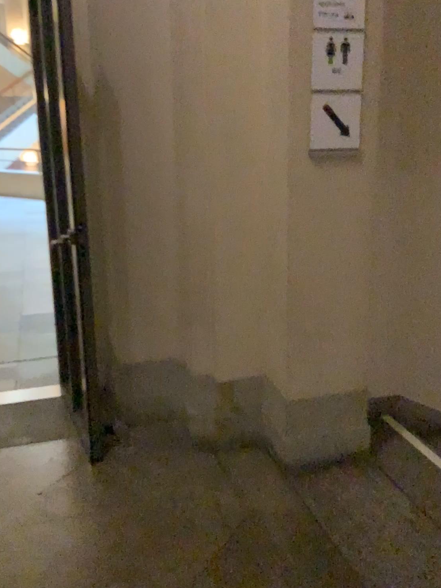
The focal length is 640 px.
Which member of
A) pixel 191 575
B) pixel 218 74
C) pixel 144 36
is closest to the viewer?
pixel 191 575

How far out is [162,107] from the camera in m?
2.90

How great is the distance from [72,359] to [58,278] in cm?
47

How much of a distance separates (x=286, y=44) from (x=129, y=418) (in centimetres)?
197

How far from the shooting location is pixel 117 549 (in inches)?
92.0

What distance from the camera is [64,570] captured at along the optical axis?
7.36 feet

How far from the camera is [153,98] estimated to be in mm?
2877

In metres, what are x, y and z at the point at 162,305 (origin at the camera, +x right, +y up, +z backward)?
(-0.29, -0.06, -3.16)

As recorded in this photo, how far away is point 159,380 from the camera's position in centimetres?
323

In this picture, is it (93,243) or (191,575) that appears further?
(93,243)

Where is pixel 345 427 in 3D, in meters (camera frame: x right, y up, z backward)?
(0.56, -0.60, -2.85)

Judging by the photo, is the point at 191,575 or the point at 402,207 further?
the point at 402,207

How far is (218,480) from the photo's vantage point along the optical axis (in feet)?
9.01

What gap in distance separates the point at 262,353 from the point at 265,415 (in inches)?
11.0

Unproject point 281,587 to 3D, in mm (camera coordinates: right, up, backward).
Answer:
(200, -971, -2120)

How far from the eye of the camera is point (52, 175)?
8.44 feet

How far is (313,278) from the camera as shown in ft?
8.56

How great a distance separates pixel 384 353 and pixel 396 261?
480mm

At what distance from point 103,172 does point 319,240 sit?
41.2 inches

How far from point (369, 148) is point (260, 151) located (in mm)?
540

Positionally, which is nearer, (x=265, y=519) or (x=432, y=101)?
(x=265, y=519)

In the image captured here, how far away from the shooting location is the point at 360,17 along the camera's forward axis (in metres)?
2.36

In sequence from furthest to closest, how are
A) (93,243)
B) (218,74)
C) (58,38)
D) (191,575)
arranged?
(93,243) → (218,74) → (58,38) → (191,575)
